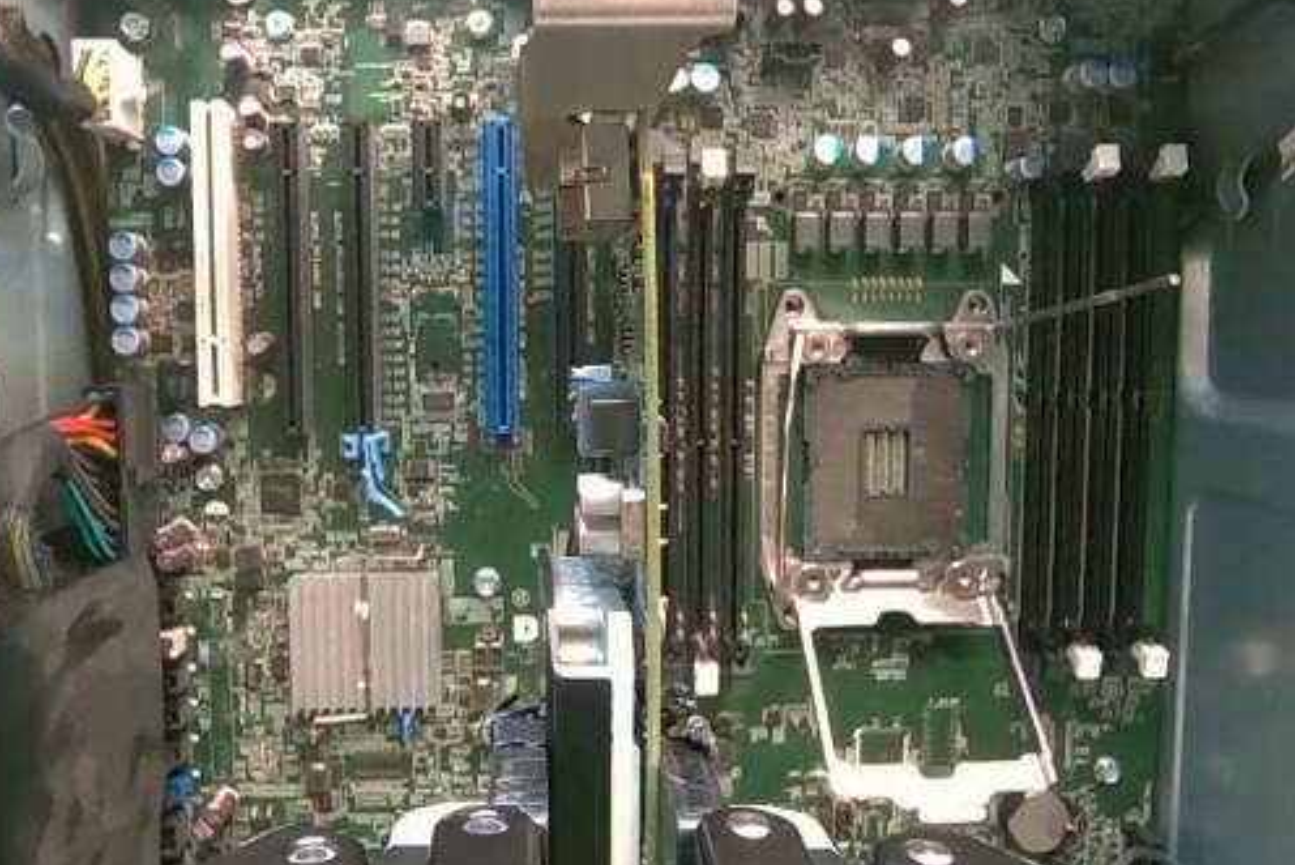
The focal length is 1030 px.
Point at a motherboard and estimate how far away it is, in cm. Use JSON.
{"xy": [385, 359], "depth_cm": 30.5}
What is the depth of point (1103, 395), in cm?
31.0
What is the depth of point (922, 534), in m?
0.311
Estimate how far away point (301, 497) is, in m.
0.307
